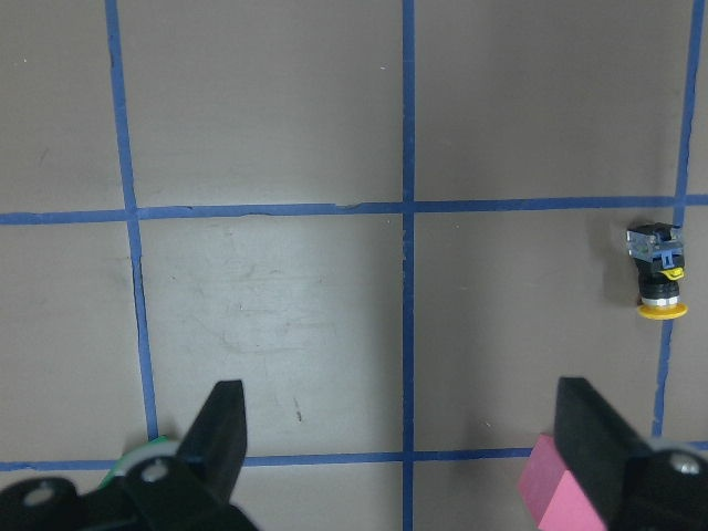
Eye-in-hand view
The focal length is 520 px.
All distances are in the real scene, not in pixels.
- How far is the point at column 344, row 509 away from the point at column 155, row 117?
- 39.8 cm
- dist the point at column 677, row 144 to the point at column 23, row 450?
- 65.1 cm
- Where along the depth axis is the point at column 47, row 157, counting from the camera?
- 43.1 cm
- Tell me how far into the scene the point at column 155, row 117 sits, measured from the camera.
- 42.7 cm
